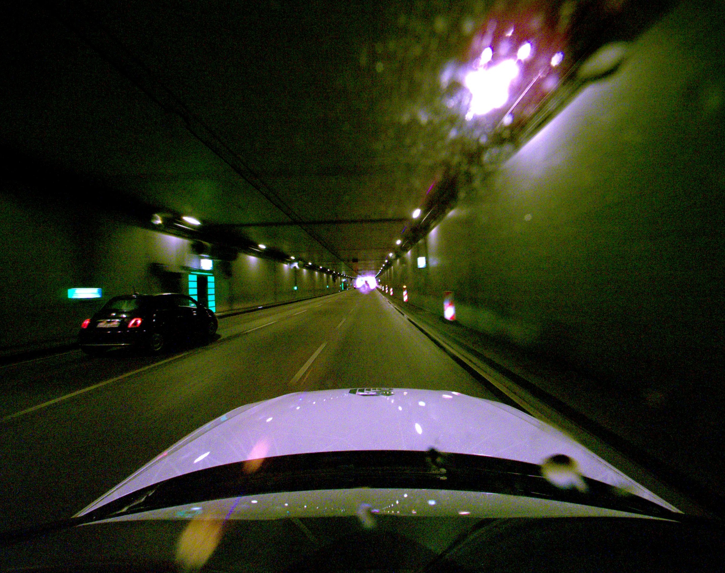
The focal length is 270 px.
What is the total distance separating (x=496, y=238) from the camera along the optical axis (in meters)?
6.74

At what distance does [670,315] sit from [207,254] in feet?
54.8

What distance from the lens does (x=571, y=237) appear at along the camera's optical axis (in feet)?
13.9

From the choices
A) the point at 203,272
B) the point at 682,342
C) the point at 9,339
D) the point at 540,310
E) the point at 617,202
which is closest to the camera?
the point at 682,342

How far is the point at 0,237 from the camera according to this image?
686cm

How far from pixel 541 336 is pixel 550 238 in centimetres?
179

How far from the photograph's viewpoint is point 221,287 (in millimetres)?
16945

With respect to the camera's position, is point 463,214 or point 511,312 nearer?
point 511,312

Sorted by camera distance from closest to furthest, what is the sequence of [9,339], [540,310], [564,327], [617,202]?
[617,202], [564,327], [540,310], [9,339]

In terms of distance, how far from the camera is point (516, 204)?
579 centimetres

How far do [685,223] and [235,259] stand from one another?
1855cm

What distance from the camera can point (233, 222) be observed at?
1431cm

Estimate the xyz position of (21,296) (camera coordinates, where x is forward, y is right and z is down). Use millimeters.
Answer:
(7223, -9229, 303)

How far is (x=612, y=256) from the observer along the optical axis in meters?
3.55

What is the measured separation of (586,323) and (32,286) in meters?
13.0

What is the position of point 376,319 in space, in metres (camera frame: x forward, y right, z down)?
(12.85, 0.41, 1.63)

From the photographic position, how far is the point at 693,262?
8.73 ft

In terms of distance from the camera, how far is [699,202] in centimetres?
260

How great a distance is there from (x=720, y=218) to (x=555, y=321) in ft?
8.34

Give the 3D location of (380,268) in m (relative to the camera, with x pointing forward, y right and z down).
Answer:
(57.92, 2.83, -3.50)

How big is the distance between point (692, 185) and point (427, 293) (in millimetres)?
12654

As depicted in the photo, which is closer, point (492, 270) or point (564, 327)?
point (564, 327)

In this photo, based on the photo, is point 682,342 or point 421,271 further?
point 421,271
